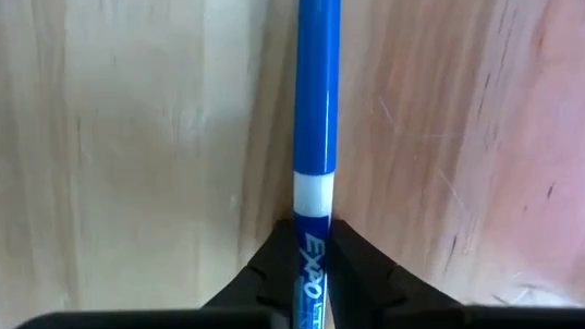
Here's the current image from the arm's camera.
In this picture, how far from the camera is point (160, 280) (inches)? -> 4.0
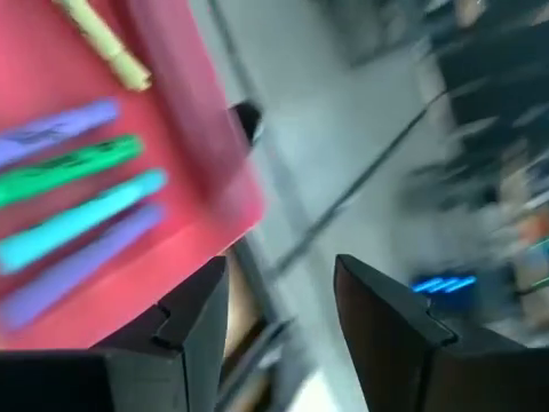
In this picture, how far from the camera is point (196, 171) (inches)? -> 11.6
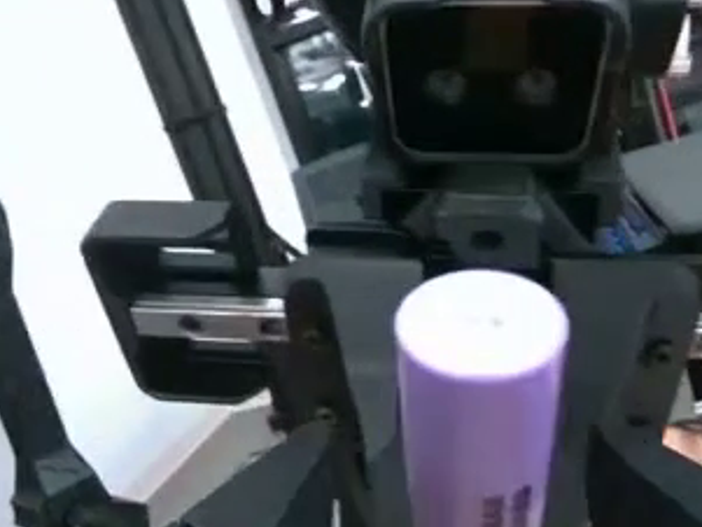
In this picture, how far from the camera is point (52, 87) (inches)? -> 87.0
